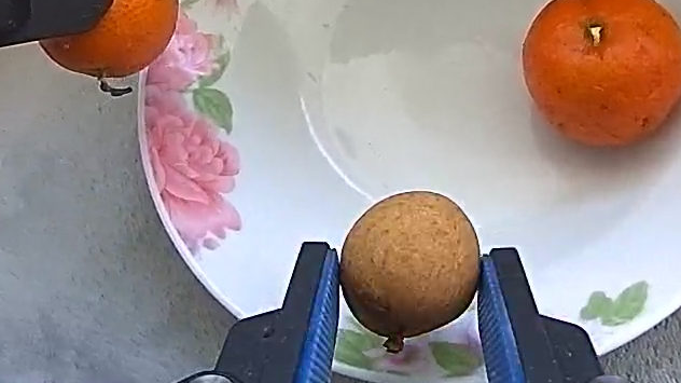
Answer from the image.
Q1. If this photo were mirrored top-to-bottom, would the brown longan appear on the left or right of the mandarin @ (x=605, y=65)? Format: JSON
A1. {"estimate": "left"}

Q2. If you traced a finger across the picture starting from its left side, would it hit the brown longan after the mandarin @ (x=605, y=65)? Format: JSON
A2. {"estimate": "no"}

